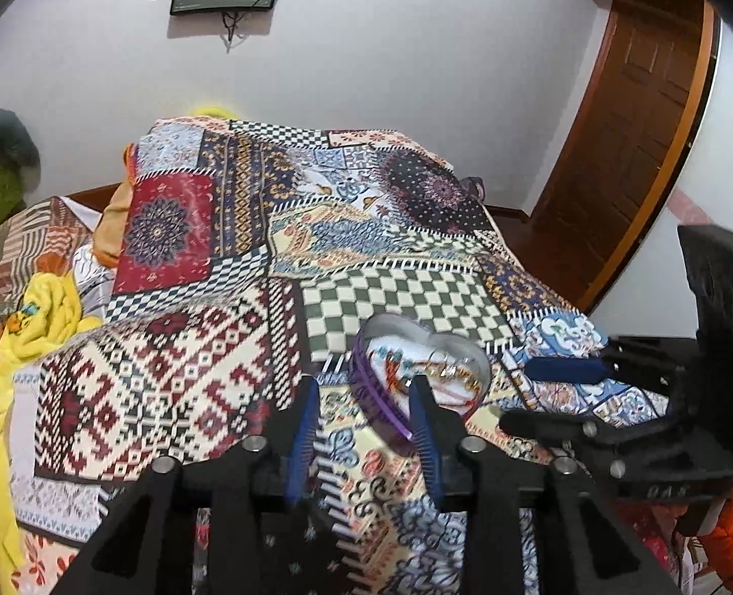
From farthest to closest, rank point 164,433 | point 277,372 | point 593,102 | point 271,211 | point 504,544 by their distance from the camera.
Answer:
point 593,102
point 271,211
point 277,372
point 164,433
point 504,544

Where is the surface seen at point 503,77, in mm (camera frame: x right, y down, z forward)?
(740, -1200, 1257)

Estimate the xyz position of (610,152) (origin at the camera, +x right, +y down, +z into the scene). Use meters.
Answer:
(1.453, -0.883, 1.281)

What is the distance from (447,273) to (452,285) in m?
0.017

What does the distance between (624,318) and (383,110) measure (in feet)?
4.540

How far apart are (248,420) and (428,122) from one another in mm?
1591

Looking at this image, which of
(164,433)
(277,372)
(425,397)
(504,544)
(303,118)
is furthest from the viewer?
(303,118)

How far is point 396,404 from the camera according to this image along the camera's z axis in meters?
0.169

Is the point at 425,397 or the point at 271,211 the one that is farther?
the point at 271,211

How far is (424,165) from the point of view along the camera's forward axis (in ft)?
2.239

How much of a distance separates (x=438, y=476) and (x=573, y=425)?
9.4 centimetres

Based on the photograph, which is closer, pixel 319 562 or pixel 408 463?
pixel 319 562

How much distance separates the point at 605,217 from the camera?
4.607ft

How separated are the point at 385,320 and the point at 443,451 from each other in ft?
0.501

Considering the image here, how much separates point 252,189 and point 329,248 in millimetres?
206

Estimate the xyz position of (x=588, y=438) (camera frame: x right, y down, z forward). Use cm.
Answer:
(10.0, 6.2, 10.2)

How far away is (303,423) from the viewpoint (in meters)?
0.090

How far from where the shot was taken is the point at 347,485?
0.529ft

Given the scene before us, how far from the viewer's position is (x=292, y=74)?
1.014 meters

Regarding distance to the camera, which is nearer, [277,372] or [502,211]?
[277,372]

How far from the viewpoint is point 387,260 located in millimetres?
315

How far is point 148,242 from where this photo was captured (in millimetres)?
388

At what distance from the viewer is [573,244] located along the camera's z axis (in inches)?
65.07
